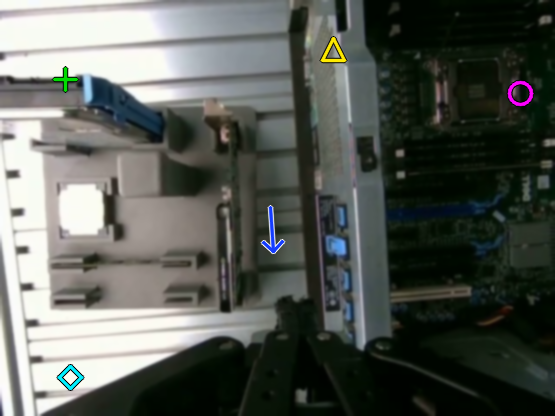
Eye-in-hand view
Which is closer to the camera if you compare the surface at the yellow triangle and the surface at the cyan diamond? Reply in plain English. the surface at the yellow triangle
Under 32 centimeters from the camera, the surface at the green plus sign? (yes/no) Yes.
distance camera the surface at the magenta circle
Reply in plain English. 33.5 centimeters or so.
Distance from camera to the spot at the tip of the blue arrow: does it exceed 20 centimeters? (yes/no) Yes.
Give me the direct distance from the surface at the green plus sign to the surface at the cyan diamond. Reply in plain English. My estimate is 32.6 centimeters.
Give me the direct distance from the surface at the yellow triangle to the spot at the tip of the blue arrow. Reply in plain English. ~21.1 centimeters
